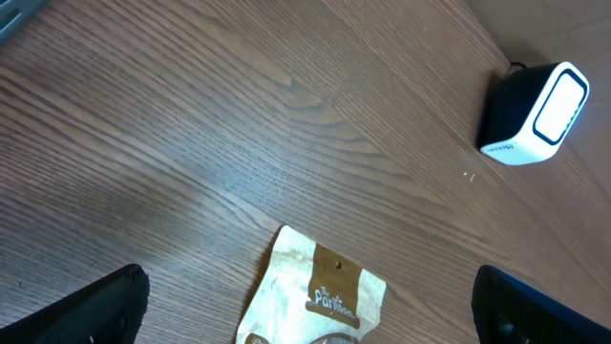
How far to the side of the end effector does the packet at (319, 296) lie? Answer in millimeters.
Right: 13 millimeters.
Work out whether, in its camera frame, the gripper shifts up or down to point straight at the packet at (319, 296).
Down.
What's the remaining forward stroke to the packet at (319, 296)? Answer in millimeters.
154 millimeters.
